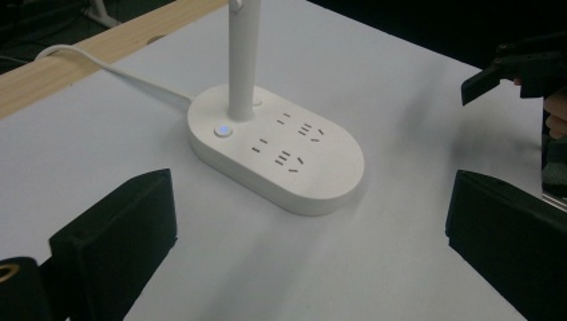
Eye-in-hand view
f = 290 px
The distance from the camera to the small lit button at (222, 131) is 0.264 m.
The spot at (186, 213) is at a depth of 0.247 m.
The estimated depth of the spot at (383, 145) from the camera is 0.329 m.
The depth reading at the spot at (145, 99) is 0.322 m.
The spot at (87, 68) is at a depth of 0.371 m.
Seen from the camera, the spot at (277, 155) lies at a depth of 0.258 m.
